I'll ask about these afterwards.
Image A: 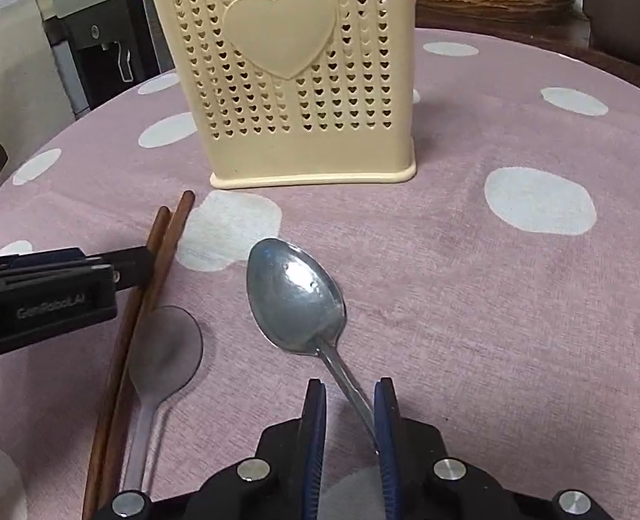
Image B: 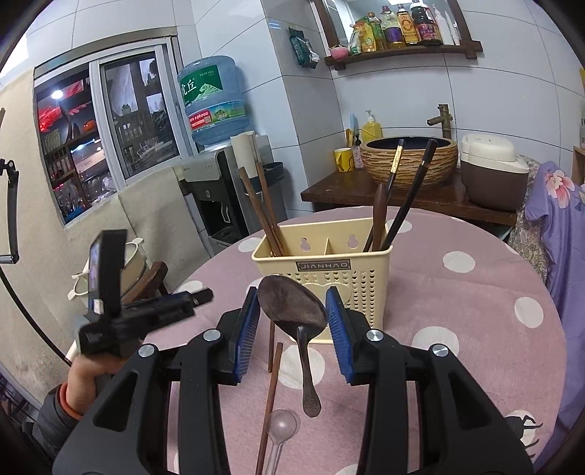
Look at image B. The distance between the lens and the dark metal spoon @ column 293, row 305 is 11.7 centimeters.
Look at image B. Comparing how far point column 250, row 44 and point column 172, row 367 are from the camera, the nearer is point column 172, row 367.
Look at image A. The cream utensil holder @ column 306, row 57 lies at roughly 19.3 centimeters from the camera.
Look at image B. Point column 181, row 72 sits 65.7 centimeters from the camera.
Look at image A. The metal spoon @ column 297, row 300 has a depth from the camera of 16.4 centimeters.
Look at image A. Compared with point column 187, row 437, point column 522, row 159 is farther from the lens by 10.5 centimeters.
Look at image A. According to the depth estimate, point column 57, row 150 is 39.8 centimeters from the camera.
